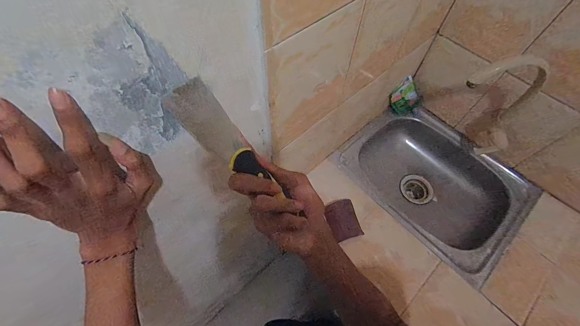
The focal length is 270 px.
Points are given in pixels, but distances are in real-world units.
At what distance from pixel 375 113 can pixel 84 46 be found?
0.865 m

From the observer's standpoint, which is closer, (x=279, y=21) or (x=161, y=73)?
(x=161, y=73)

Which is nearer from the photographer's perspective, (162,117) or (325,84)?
(162,117)

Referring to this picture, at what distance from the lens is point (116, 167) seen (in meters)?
0.267

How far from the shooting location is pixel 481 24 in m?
0.644

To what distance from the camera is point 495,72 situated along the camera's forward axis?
26.97 inches

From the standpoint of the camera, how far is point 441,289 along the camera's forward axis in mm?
625

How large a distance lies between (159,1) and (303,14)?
0.171m

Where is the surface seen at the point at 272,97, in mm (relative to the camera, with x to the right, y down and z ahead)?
(-26, -97, 398)

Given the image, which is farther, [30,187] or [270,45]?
[270,45]

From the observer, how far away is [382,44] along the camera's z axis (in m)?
0.548

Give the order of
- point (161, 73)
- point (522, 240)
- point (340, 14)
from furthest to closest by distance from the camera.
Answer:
point (522, 240) → point (340, 14) → point (161, 73)

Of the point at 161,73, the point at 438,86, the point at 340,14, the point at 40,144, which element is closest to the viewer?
the point at 40,144

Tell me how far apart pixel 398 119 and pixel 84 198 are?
89.8 cm

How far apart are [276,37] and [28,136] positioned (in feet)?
0.833

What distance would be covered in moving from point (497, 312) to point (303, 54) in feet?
2.310

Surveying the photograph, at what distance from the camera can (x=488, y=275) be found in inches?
25.18

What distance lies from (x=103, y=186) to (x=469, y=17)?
828mm

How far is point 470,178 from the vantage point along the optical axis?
82.7 centimetres

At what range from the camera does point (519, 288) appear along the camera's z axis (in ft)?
2.047

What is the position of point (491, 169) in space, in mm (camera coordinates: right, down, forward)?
(601, 19, 797)

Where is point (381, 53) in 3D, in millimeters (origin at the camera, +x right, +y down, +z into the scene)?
(194, -235, 569)

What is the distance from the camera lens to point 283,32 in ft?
1.055
